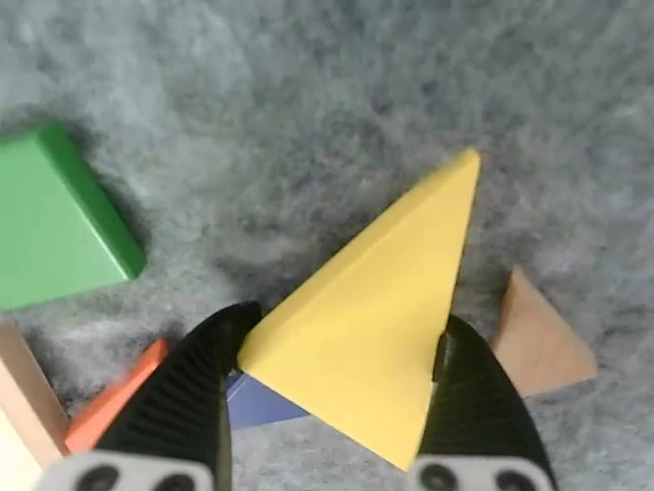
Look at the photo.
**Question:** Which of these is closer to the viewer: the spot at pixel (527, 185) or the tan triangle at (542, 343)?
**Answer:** That's the spot at pixel (527, 185).

